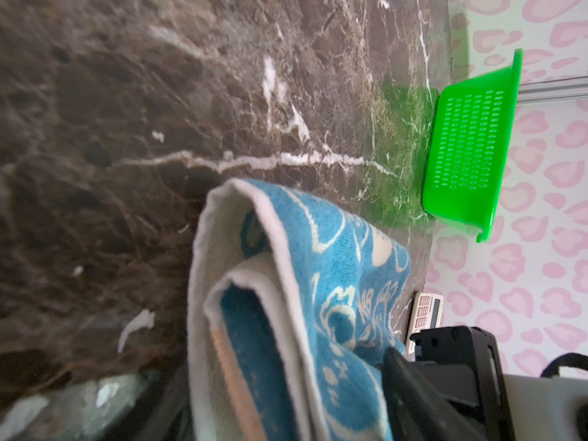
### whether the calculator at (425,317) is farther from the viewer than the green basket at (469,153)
Yes

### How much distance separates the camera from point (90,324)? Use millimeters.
Roughly 67 mm from the viewpoint.

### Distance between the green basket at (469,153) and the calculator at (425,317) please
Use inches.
~13.5 in

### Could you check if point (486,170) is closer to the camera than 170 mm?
No

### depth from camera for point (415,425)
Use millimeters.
Maybe 71 mm.

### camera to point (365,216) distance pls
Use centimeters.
Approximately 22.3 cm.

